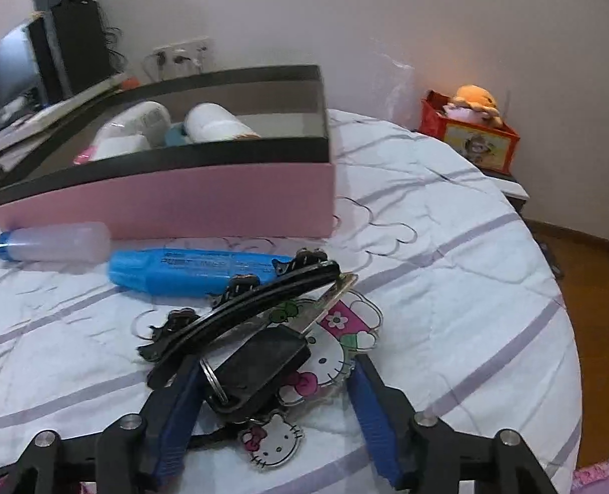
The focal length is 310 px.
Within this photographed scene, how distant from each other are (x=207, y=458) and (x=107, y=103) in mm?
418

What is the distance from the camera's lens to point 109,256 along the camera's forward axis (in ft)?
0.549

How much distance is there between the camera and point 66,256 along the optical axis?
6.26 inches

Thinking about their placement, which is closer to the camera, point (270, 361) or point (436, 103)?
point (270, 361)

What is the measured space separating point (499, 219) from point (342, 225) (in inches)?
4.65

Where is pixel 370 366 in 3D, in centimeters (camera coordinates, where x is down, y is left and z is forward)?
(4.1, -2.4, 10.1)

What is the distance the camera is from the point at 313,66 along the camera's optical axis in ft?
1.007

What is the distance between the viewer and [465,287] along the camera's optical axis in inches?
5.65

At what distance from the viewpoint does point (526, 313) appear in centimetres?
13.0

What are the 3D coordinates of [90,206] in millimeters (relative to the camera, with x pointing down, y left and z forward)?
(-30, 133, 160)

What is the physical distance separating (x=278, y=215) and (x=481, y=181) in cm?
17.9

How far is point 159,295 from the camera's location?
0.143 metres

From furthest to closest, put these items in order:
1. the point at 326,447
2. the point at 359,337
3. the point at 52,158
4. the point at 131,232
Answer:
the point at 52,158 → the point at 131,232 → the point at 359,337 → the point at 326,447

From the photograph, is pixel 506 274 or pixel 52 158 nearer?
pixel 506 274

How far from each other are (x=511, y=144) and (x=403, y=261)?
101.8 centimetres

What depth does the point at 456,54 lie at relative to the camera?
32.95 inches

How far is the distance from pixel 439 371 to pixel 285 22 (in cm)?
112.7

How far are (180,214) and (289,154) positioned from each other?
71mm

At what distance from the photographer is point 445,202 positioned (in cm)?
19.9

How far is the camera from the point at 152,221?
16.9cm

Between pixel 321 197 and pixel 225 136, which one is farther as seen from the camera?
pixel 225 136

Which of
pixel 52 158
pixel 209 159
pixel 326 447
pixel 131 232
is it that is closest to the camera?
pixel 326 447

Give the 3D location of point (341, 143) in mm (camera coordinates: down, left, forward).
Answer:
(-94, -34, 265)
